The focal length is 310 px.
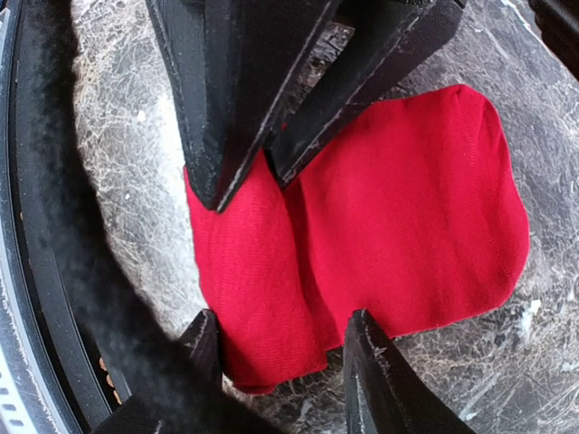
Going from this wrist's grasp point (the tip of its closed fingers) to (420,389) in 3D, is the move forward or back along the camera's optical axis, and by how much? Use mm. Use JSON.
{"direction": "back", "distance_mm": 34}

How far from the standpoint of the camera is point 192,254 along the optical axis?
11.1 cm

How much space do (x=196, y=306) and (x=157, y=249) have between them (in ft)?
0.09

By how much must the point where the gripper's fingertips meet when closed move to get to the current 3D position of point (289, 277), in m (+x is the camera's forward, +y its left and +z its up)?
(0.003, -0.001, 0.014)

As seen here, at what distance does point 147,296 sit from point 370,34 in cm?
11.4

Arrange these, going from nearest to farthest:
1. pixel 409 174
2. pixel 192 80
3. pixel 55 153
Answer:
pixel 192 80
pixel 409 174
pixel 55 153

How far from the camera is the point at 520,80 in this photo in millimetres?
103

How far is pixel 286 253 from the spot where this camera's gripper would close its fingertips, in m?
0.02

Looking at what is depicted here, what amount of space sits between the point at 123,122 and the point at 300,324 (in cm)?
10.7

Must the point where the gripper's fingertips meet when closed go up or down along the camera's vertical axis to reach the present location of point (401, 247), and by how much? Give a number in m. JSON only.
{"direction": "up", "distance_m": 0.020}

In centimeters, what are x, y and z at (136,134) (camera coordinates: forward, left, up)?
(11.6, 6.0, 3.5)

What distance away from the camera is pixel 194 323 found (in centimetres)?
7.0

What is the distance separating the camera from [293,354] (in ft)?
0.26

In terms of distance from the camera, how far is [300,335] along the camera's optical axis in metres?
0.08

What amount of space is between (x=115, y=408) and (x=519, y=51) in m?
0.26

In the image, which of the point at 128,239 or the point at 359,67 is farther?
the point at 128,239

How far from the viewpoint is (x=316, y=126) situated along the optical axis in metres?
0.08

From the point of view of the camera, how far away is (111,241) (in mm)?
114

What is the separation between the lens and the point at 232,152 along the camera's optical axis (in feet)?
0.22

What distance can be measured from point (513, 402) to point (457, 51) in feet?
0.52

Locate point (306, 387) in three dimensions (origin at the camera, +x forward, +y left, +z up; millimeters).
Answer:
(104, -10, -64)

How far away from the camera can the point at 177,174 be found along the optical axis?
113 mm

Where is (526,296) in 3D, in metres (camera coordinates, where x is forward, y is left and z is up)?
(0.098, -0.102, -0.033)

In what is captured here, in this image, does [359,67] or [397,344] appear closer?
[359,67]

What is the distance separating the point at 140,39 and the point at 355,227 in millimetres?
127

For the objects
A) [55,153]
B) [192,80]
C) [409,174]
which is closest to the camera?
[192,80]

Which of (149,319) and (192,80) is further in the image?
(149,319)
